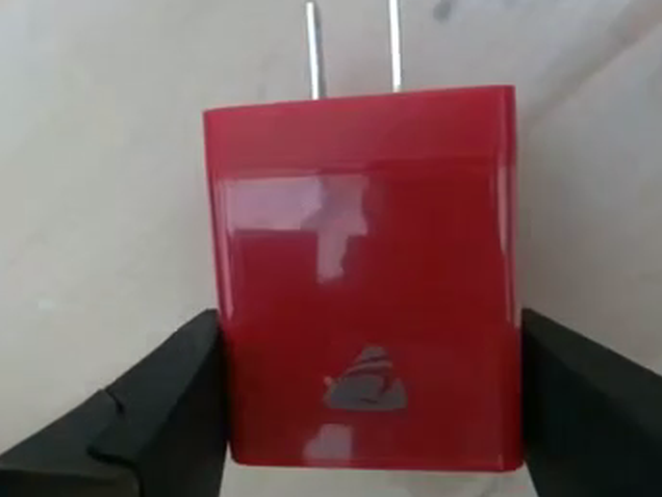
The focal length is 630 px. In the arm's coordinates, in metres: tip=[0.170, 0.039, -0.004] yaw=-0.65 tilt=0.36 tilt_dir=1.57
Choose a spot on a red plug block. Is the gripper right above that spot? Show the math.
Red plug block: at (362, 303)
Going straight down, the gripper lands at: (363, 331)
Gap right in the image ≈ 0.002 m
Gap up in the image ≈ 0.009 m
Image right, in the arm's axes = (cos(yaw), sin(yaw)) = (cos(-0.65), sin(-0.65)) = (0.796, -0.605)
Image up, in the arm's axes = (-sin(yaw), cos(yaw)) = (0.605, 0.796)
Move = gap right * image right + gap up * image up = 0.002 * (0.796, -0.605) + 0.009 * (0.605, 0.796) = (0.007, 0.006) m
Target = tip + move = (0.170, 0.039) + (0.007, 0.006) = (0.177, 0.045) m
Distance to move = sqrt(0.007^2 + 0.006^2) = 0.009 m
Lined up (within 0.02 m)? 0.009 < 0.02, so yes
